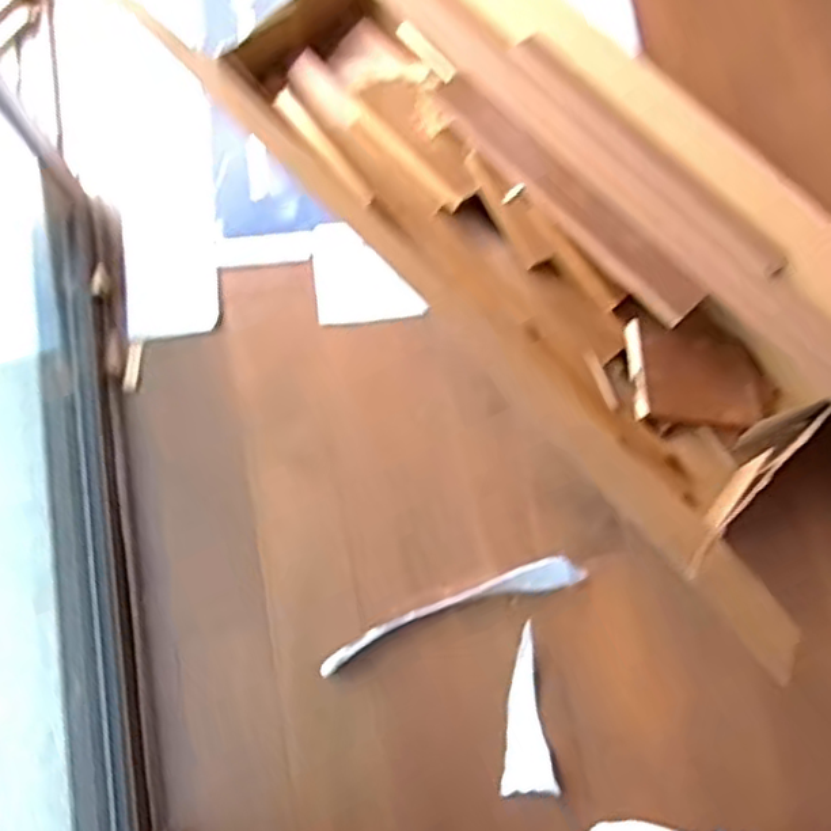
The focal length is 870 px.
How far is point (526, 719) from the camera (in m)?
1.105
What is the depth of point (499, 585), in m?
1.153
